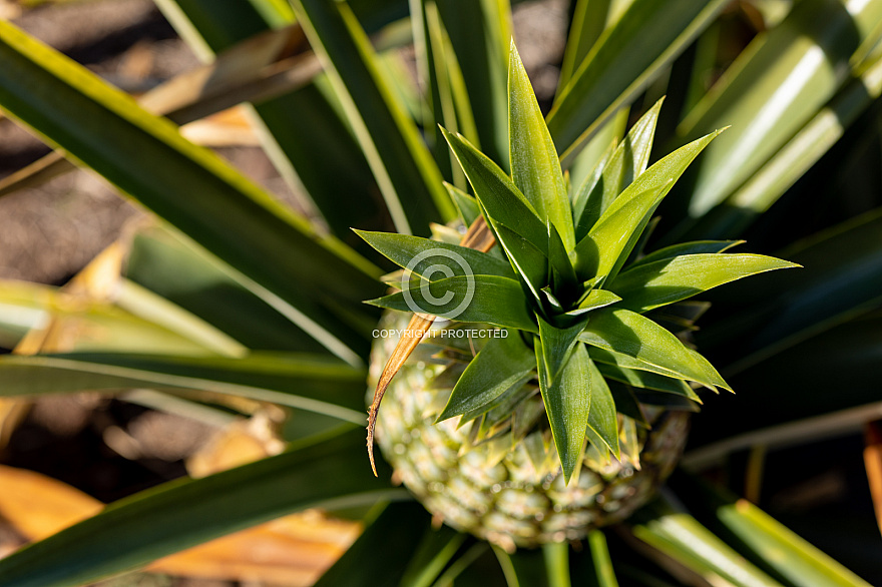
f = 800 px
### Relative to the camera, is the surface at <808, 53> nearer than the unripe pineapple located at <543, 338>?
no

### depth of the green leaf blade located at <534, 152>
268 mm

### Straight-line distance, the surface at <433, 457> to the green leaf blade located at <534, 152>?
138 mm

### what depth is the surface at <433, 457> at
335 mm

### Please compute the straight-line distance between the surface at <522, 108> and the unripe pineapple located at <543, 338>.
75 mm

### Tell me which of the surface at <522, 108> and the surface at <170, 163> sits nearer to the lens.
the surface at <522, 108>

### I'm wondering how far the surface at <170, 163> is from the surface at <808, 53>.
277 mm

